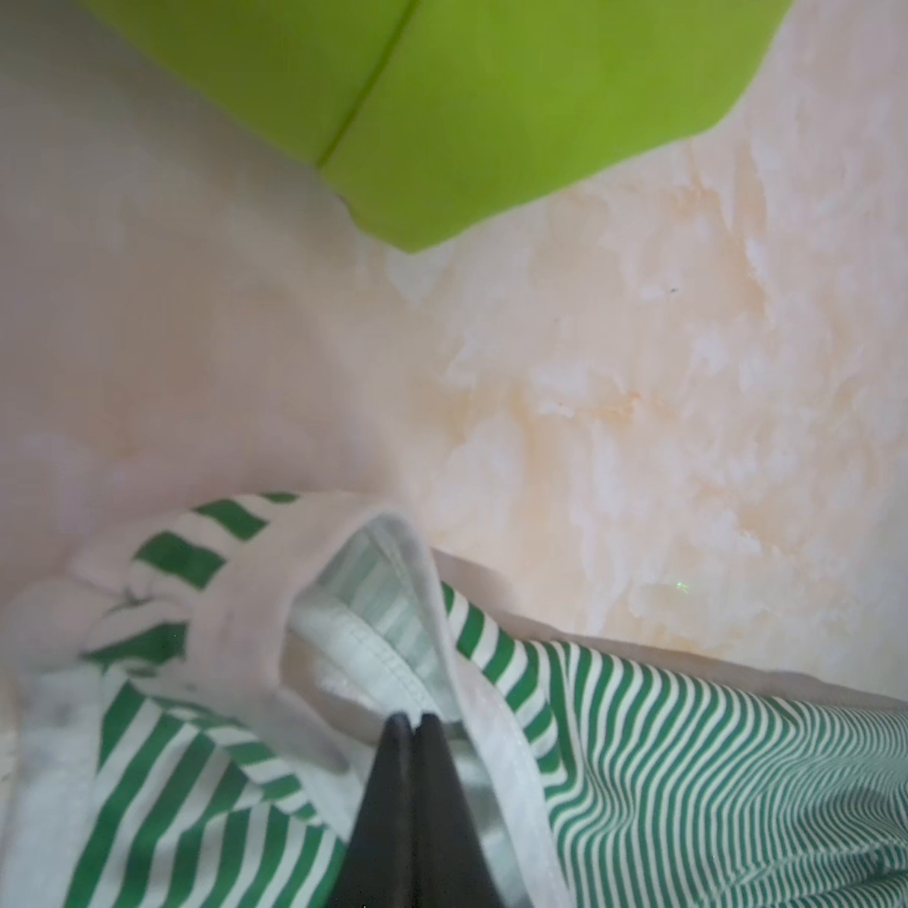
Robot, how far up or down in your own frame do you need to shift to line up with the lime-green shorts at x=487, y=103? In centimetres, please.
Answer:
9.6 cm up
Which direction, left or right, aligns the end effector with the lime-green shorts at x=487, y=103?
Answer:
right
Along the line the hand is pointing, how far ahead of the fingertips does the lime-green shorts at x=487, y=103 lie? In centimetres, please.
Answer:
about 1.4 cm
